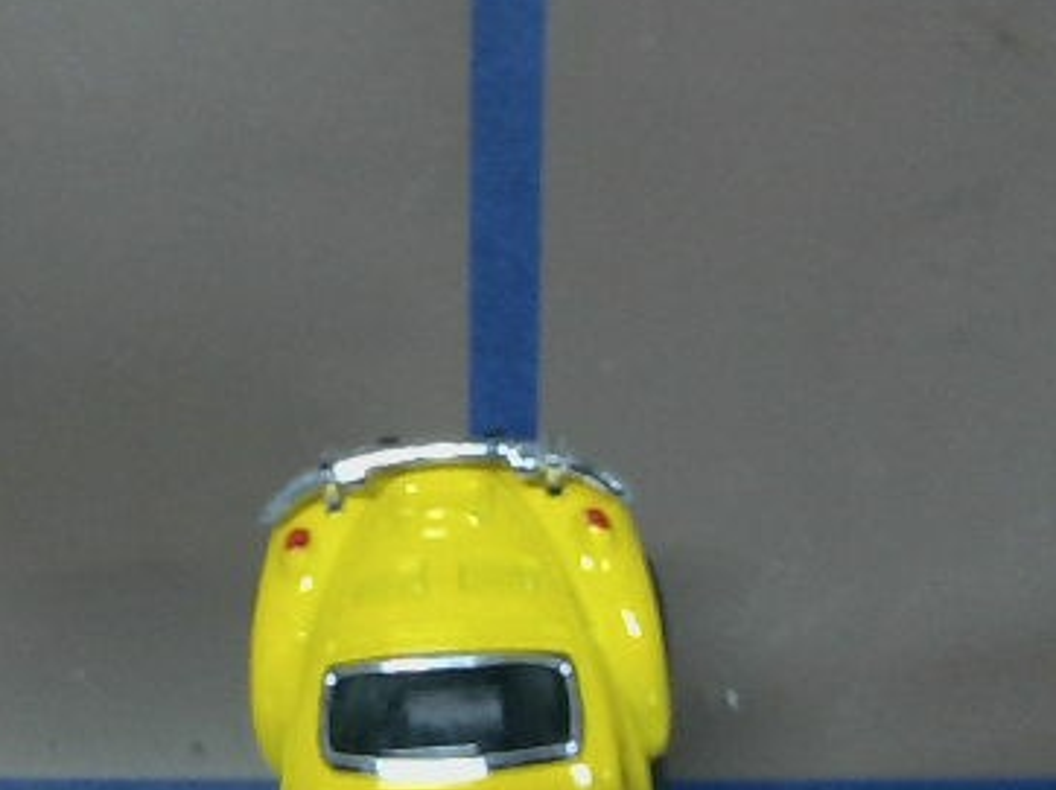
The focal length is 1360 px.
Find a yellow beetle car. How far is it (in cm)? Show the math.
Pixel: (459, 680)
Endpoints: (281, 783), (649, 767)
Apparent size = sqrt((649 - 281)^2 + (783 - 767)^2) = 368 px
Physical size ≈ 4.0 cm
Distance from the camera = focal length * physical size / apparent size = 1360 * 4.0 / 368 = 14.8 cm
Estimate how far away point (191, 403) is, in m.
0.20
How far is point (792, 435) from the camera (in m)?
0.19
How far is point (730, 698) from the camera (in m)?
0.20
